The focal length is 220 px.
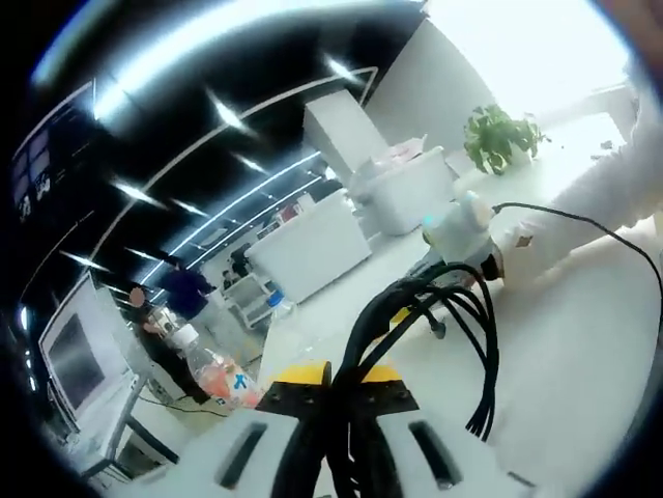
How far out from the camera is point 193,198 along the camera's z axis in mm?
3411

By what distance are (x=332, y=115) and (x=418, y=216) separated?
2.736m

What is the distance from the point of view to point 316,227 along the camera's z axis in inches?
29.90

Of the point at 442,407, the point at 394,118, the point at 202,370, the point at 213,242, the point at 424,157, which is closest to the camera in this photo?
the point at 442,407

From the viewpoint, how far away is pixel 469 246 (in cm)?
20.1

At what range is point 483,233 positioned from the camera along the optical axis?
0.192 m

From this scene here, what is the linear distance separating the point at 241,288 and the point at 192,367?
8.338 ft

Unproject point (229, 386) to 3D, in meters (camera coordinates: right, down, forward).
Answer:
(-0.137, 0.166, 0.210)

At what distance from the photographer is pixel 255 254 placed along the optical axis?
72.1cm

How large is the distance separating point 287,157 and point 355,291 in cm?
438.8

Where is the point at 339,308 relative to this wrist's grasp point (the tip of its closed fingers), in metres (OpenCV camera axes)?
(0.003, 0.096, 0.443)

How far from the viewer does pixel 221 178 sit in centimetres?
351.8

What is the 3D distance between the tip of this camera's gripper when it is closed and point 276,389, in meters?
0.057

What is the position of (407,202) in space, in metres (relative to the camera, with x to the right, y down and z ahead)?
(0.261, -0.192, 0.790)

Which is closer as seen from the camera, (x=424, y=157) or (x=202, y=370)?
(x=202, y=370)

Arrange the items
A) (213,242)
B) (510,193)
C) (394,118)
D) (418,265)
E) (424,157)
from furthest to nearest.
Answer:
1. (213,242)
2. (394,118)
3. (424,157)
4. (510,193)
5. (418,265)

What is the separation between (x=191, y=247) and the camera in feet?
14.163

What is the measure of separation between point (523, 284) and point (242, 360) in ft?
9.077

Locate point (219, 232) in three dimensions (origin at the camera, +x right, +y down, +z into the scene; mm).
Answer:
(-2788, -472, 4530)

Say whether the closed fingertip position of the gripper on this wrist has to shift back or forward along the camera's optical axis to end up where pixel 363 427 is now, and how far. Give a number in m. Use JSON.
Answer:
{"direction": "back", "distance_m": 0.073}

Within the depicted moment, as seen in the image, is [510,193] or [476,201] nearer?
[476,201]

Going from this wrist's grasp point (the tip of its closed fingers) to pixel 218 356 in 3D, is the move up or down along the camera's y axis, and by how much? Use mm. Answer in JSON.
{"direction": "down", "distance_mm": 83}

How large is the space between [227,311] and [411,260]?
2430mm

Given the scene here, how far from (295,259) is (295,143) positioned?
3.978 m

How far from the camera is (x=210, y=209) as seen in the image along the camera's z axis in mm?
3993

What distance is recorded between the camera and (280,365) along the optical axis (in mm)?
444

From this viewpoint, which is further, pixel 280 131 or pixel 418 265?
pixel 280 131
